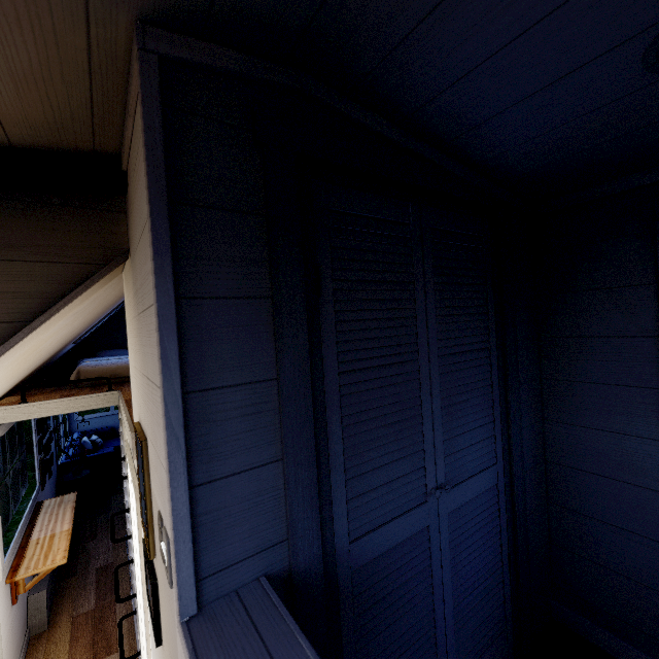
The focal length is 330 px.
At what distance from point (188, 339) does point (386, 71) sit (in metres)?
0.92

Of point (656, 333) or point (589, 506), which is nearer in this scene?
point (656, 333)

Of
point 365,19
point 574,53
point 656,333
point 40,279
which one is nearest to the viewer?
point 365,19

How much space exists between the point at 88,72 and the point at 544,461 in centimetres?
240

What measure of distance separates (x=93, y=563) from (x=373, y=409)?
599 centimetres

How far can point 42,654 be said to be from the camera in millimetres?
3428

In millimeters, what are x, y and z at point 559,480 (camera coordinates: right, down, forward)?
(1194, 783, 1710)

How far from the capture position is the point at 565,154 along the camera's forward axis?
129 centimetres

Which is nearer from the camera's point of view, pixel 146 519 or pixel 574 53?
pixel 574 53

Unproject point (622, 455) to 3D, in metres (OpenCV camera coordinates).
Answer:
(1.33, 0.57, 1.49)

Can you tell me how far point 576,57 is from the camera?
0.87 metres

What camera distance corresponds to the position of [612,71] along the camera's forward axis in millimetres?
907

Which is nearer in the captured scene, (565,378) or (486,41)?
(486,41)

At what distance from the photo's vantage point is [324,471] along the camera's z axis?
98 centimetres

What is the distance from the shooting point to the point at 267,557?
0.87 meters

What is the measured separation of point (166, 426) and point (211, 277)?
36 centimetres

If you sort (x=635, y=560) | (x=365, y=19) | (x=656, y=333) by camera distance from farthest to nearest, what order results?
1. (x=635, y=560)
2. (x=656, y=333)
3. (x=365, y=19)

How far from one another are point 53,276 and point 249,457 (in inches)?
42.2

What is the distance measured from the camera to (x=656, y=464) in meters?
1.40

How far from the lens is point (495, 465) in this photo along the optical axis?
1503mm

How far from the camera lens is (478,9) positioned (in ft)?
2.49

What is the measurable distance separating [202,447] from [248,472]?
0.14 metres

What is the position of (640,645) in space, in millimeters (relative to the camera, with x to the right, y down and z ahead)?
(1400, 1419, 1481)
